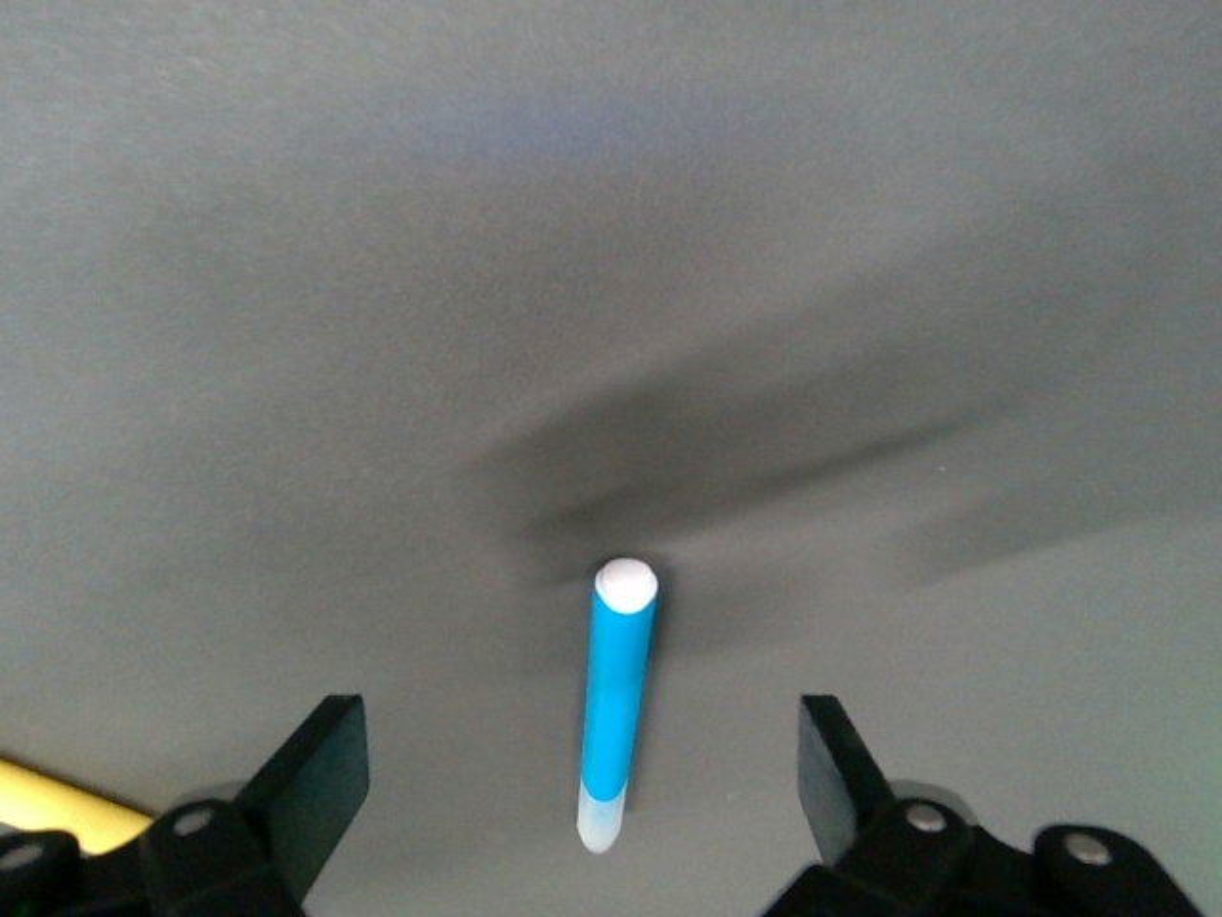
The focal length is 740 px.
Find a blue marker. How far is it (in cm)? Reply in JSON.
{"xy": [625, 583], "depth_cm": 17.7}
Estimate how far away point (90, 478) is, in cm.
16.8
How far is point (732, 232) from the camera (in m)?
0.13
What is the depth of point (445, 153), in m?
0.12
